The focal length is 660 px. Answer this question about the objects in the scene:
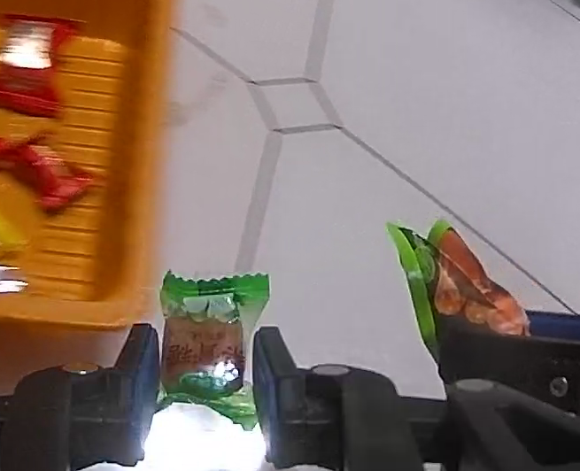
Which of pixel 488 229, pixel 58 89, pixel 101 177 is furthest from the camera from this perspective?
pixel 488 229

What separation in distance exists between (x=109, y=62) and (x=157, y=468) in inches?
10.33

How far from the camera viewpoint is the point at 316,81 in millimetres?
456

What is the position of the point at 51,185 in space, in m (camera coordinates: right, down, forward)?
(-0.125, -0.026, 0.331)

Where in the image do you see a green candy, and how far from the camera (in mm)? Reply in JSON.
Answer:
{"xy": [209, 349], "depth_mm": 157}

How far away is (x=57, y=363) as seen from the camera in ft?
0.965

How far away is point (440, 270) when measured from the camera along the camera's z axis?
0.666 feet

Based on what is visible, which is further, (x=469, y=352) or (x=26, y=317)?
(x=26, y=317)

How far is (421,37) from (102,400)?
1.593ft

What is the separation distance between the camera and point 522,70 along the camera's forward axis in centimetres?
54.1

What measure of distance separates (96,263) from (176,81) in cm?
15.5

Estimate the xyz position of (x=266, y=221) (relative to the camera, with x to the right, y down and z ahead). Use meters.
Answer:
(-0.014, -0.008, 0.375)

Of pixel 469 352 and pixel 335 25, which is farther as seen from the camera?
pixel 335 25

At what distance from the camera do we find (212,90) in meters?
0.425

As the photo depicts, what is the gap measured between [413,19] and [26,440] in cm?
52.7

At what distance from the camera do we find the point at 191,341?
15.8cm

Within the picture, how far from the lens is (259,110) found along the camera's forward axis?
1.396 ft

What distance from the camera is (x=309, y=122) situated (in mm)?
432
